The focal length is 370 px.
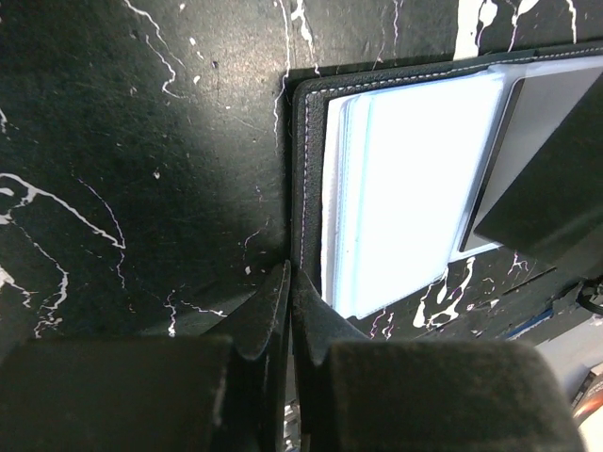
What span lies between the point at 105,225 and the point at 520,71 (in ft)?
0.503

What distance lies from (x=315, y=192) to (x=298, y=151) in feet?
0.054

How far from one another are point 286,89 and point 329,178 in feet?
0.102

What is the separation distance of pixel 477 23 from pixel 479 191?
2.69 inches

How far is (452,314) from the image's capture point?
243 millimetres

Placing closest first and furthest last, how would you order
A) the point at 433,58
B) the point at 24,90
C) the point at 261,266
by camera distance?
1. the point at 24,90
2. the point at 433,58
3. the point at 261,266

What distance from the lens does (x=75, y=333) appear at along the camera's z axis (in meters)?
0.126

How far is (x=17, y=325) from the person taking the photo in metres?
0.115

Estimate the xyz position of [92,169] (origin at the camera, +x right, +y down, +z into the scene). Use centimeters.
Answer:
(-5.4, -1.6, 9.9)

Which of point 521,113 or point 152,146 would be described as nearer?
point 152,146

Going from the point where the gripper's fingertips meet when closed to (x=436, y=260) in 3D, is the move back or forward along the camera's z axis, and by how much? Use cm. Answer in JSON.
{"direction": "forward", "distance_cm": 2.5}

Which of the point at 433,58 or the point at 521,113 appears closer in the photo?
the point at 433,58

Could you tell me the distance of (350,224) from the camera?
135mm

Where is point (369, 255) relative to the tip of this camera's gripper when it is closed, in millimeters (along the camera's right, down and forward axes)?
(32, -8, 0)

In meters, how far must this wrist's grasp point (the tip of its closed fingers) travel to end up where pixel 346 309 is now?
0.032

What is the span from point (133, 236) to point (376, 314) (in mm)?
136

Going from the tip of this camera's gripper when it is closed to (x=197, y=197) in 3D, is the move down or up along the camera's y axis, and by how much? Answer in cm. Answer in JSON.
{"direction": "up", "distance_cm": 2.9}

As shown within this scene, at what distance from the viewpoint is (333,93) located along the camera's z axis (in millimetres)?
109

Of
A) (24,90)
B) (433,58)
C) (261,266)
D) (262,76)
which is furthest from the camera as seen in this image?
(261,266)

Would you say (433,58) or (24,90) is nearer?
(24,90)

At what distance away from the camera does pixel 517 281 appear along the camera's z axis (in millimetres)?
259

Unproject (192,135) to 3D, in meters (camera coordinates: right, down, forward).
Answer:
(-0.029, -0.027, 0.105)

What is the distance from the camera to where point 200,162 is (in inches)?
4.35

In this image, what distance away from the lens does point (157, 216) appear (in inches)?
4.50

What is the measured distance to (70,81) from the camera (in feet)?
0.281

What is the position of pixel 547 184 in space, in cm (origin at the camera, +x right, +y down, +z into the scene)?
(9.9, -1.7, 14.3)

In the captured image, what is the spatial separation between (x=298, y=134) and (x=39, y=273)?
8.8 centimetres
